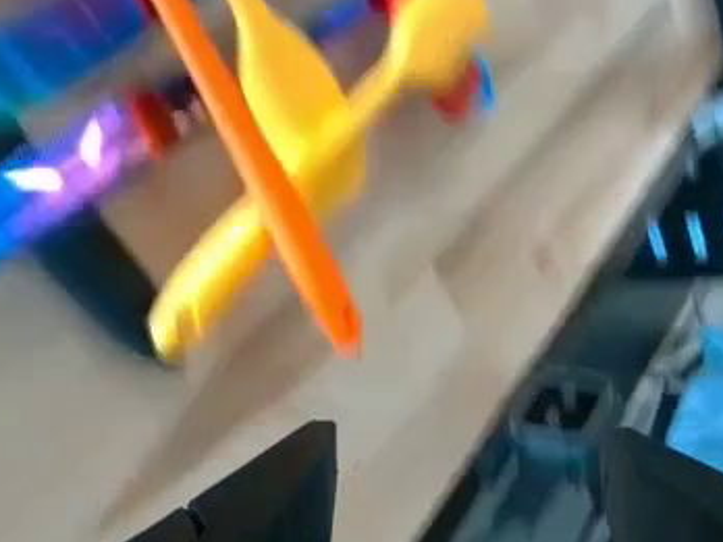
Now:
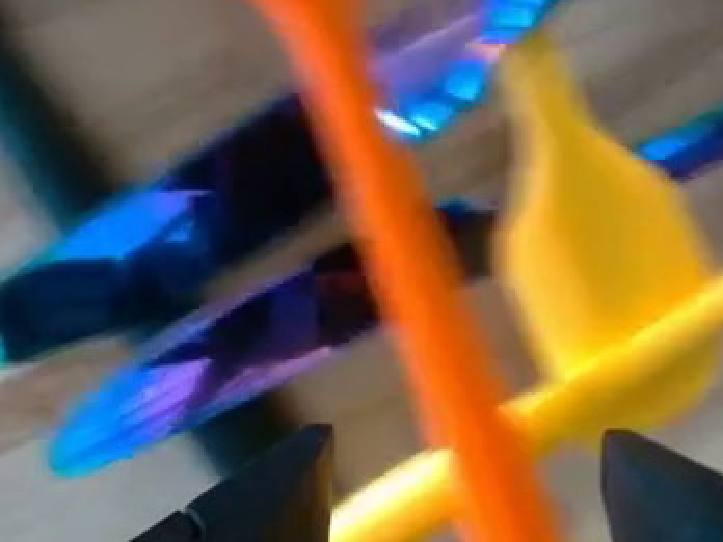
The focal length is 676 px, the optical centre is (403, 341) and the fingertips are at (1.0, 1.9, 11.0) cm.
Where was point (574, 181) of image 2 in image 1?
[266, 38]
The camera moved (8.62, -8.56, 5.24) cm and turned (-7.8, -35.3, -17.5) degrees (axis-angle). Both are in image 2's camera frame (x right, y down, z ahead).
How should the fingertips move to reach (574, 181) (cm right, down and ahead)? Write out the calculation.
Match in image 1: (266, 38)
Lens distortion: small
Without the rotation = (266, 38) rotated by (7.8, 35.3, 17.5) degrees = (845, -90)
Disparity in x = 845 − 574 = 271 px
Pixels from centre = 845 − 403 = 442 px
Depth = (focal length × move right − pixels from centre × move ahead) ÷ disparity = (676 × 8.62 − 442 × 5.24) ÷ 271 = (5827.12 − 2316.08) ÷ 271 = 3511.04 ÷ 271 = 13.0 cm
Right of the camera = (x − centre x) × depth ÷ focal length = (574 − 403) × 13.0 ÷ 676 = 3.3 cm
Down from the camera = (y − centre y) × depth ÷ focal length = (181 − 341) × 13.0 ÷ 676 = -3.1 cm
From the fingertips = (right, down, depth) − fingertips = (3.3, -3.1, 13.0) − (1.0, 1.9, 11.0) = (2.3, -5.0, 2.0) cm
Is that point where the fingertips would close? no
